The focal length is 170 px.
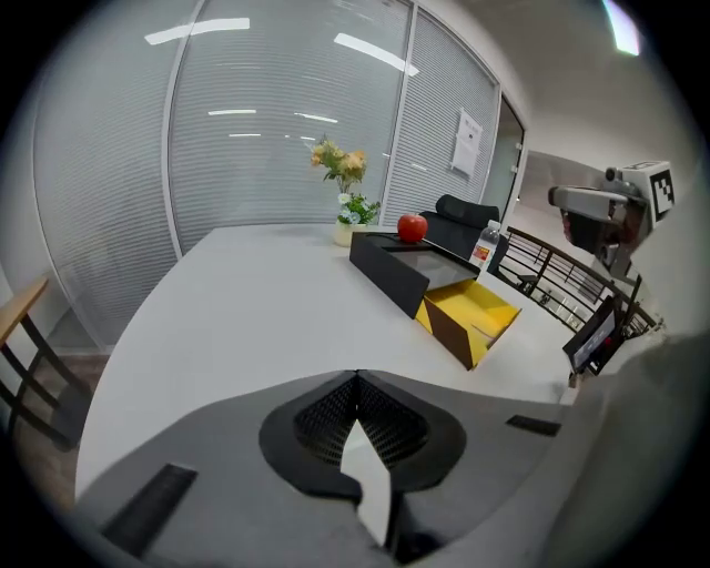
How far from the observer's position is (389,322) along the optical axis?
0.879ft

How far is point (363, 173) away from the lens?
516mm

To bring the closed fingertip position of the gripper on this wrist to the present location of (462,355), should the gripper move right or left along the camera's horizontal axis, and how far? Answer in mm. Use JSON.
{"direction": "right", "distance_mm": 140}

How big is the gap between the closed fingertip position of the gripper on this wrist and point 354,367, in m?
0.092

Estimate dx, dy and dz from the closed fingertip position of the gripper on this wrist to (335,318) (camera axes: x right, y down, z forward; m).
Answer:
(-0.041, -0.002, 0.149)

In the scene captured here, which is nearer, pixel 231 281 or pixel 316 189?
pixel 231 281

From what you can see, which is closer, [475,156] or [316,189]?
[316,189]

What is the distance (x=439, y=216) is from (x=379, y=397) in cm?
103.1

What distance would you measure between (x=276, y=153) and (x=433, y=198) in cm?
104.1

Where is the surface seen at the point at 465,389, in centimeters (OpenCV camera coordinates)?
(13.8, 13.2, 17.1)

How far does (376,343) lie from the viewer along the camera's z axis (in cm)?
22.7

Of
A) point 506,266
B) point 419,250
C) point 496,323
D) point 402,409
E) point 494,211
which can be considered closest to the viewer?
point 402,409

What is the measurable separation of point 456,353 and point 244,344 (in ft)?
0.965

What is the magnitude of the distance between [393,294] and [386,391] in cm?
24.5

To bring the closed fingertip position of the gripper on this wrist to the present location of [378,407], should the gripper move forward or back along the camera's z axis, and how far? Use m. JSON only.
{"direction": "back", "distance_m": 0.030}

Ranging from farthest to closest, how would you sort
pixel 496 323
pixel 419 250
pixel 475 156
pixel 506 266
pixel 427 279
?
pixel 506 266 → pixel 475 156 → pixel 419 250 → pixel 496 323 → pixel 427 279

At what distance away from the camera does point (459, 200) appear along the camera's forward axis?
844 millimetres

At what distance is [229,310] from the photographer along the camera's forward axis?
0.776 feet

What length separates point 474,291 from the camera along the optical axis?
1.121 feet

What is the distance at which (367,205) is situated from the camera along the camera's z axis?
1.722 ft

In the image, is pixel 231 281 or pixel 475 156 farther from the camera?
pixel 475 156

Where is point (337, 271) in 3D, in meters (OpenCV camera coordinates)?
(-0.045, -0.036, 0.397)

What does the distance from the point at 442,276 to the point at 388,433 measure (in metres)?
0.290

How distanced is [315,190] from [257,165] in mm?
292

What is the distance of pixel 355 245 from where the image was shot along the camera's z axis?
41.2 centimetres

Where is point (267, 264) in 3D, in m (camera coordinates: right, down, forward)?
(-0.219, -0.054, 0.384)

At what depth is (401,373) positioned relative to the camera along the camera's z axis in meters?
0.189
